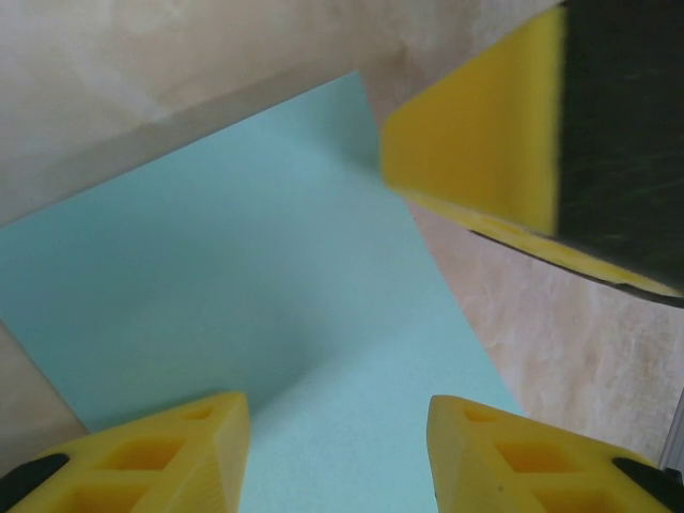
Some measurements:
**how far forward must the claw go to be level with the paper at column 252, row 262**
around 2.0 cm

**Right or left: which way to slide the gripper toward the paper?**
left

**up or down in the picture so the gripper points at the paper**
up

